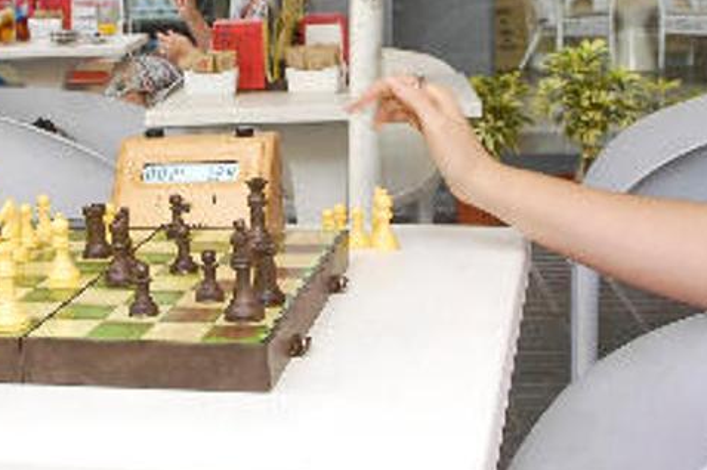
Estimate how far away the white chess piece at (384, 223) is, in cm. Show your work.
Edges: (377, 188), (386, 251)
True size ≈ 7.9 cm
Apparent size = √((386 − 377)² + (251 − 188)²) = 64 px
Focal length ≈ 1530 px
Depth = focal length × true size ÷ apparent size = 1530 × 7.9 ÷ 64 = 188.9 cm
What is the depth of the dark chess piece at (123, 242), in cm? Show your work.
Edges: (127, 208), (117, 287)
True size ≈ 8.2 cm
Apparent size = √((127 − 117)² + (287 − 208)²) = 80 px
Depth = focal length × true size ÷ apparent size = 1530 × 8.2 ÷ 80 = 156.8 cm
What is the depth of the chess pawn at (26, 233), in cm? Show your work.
Edges: (22, 203), (27, 262)
True size ≈ 6.9 cm
Apparent size = √((27 − 22)² + (262 − 203)²) = 59 px
Depth = focal length × true size ÷ apparent size = 1530 × 6.9 ÷ 59 = 178.9 cm
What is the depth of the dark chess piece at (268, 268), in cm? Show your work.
Edges: (261, 231), (273, 305)
True size ≈ 7.1 cm
Apparent size = √((273 − 261)² + (305 − 231)²) = 75 px
Depth = focal length × true size ÷ apparent size = 1530 × 7.1 ÷ 75 = 144.8 cm
